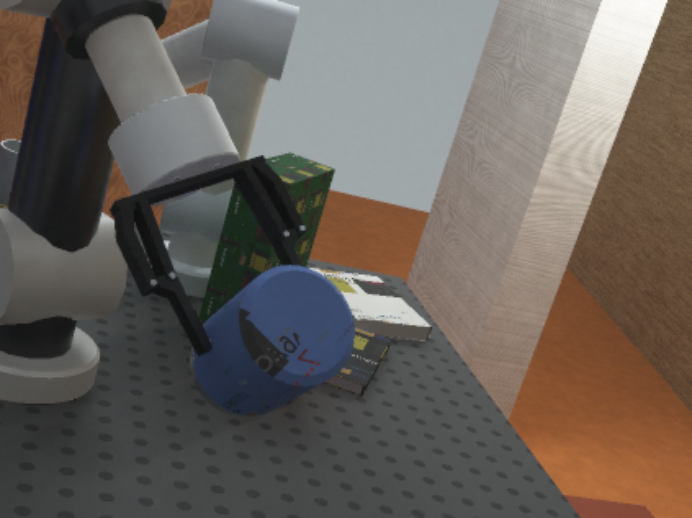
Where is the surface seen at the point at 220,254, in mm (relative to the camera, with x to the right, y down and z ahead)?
(-138, -5, 1123)

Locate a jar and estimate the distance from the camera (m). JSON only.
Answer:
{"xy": [274, 342], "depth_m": 0.680}

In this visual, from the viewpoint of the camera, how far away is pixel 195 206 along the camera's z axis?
4.166ft

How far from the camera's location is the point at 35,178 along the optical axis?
891 mm

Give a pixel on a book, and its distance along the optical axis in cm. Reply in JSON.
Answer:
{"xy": [378, 306], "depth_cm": 140.4}

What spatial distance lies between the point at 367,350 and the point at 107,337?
0.32 m

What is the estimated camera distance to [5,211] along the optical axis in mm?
911

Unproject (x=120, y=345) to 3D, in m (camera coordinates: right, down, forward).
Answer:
(-0.244, 0.094, 1.104)

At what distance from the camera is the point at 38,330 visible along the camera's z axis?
0.93m

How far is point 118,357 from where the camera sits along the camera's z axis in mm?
1077

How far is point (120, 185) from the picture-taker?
8.134ft

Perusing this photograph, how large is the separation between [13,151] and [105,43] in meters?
0.73

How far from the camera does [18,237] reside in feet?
2.91

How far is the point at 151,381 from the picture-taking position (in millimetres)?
1045
